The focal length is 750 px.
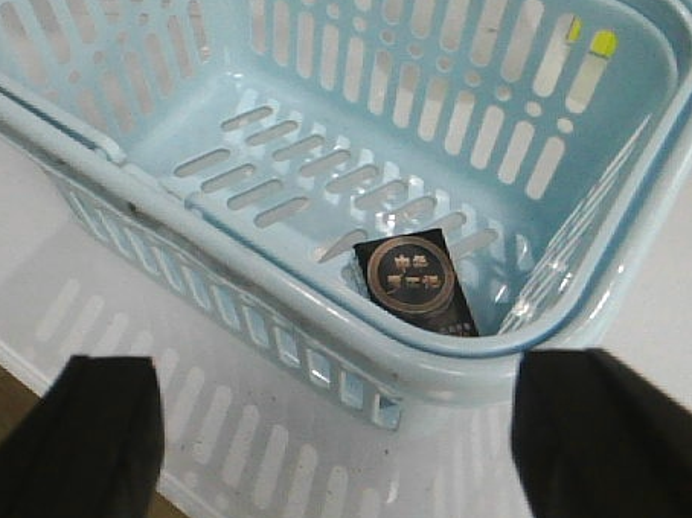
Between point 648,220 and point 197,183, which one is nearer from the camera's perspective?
point 648,220

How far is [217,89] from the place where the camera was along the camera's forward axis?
1.672 ft

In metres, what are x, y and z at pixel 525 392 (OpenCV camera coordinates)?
(0.026, 0.019, 0.113)

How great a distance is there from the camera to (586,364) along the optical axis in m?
0.110

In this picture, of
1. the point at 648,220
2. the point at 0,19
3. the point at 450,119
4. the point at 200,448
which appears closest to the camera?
the point at 648,220

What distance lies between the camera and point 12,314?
43.5 centimetres

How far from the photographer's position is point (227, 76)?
1.683ft

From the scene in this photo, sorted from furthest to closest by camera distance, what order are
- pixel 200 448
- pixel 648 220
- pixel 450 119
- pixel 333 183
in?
pixel 333 183
pixel 450 119
pixel 200 448
pixel 648 220

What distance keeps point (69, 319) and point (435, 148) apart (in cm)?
24.4

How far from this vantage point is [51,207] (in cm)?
47.0

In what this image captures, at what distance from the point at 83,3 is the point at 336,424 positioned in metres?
0.267

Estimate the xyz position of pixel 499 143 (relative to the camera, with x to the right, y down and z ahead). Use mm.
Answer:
(90, -68, 440)

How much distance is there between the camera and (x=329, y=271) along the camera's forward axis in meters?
0.449

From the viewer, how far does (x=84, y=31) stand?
0.404m

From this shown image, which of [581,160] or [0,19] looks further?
[581,160]

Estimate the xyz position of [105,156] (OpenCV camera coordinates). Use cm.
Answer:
(-8.8, -3.8, 27.0)

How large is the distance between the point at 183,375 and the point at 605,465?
0.354m

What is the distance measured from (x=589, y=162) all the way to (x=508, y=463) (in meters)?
0.164

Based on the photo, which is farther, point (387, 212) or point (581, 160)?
point (387, 212)

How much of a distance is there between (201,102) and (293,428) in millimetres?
229

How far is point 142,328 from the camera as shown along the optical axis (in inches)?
17.10

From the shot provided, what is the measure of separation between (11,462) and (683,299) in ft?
1.453

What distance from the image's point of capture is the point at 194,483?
0.395 metres
